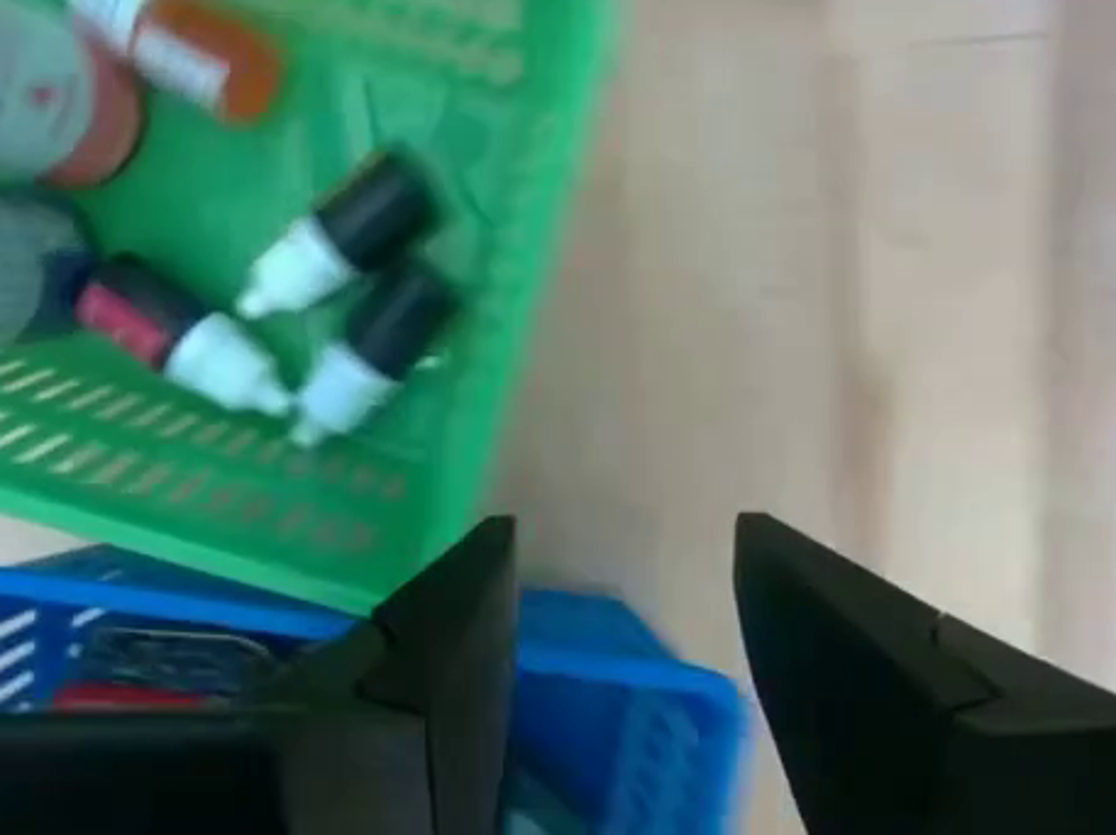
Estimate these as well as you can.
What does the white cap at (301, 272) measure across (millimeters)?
14 mm
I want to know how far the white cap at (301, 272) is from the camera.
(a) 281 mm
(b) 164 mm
b
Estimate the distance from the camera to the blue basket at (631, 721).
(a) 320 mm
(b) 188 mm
b
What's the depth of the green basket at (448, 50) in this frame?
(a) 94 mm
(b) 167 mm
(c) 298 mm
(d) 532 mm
b
